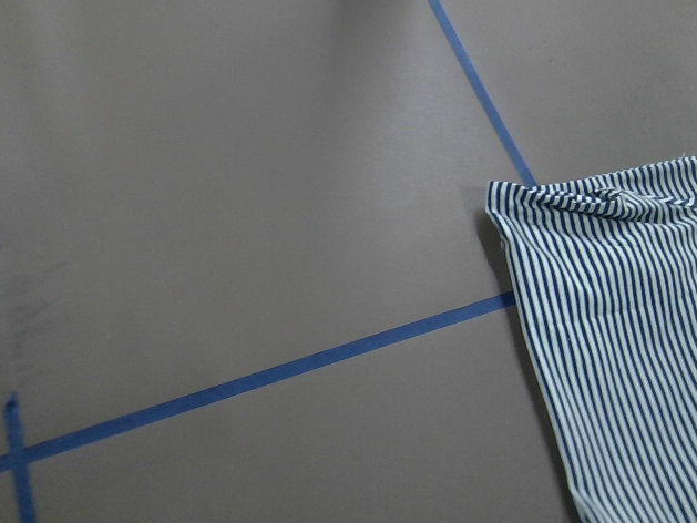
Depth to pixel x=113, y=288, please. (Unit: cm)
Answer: approximately 35.7 cm
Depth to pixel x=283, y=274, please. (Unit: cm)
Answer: approximately 36.4 cm
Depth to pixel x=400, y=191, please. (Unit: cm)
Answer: approximately 39.2 cm
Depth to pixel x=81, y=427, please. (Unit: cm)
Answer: approximately 32.5 cm
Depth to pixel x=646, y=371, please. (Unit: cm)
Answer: approximately 35.3 cm
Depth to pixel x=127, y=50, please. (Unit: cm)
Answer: approximately 42.7 cm
